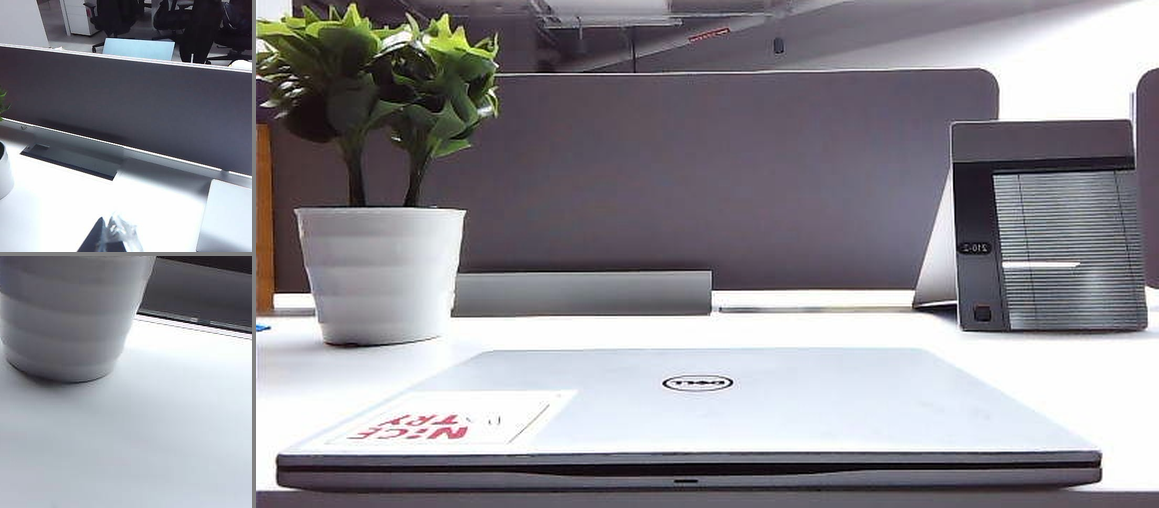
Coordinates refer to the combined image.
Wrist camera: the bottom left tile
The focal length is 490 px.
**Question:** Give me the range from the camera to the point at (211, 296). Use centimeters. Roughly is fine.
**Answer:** about 71 centimeters

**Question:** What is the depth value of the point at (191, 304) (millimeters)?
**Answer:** about 695 millimeters

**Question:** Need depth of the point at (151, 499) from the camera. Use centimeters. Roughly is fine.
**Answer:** about 34 centimeters

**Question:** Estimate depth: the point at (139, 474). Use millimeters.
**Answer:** about 360 millimeters

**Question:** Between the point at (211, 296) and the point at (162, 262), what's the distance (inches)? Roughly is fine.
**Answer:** about 3 inches

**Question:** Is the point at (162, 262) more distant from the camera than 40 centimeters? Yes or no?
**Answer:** yes

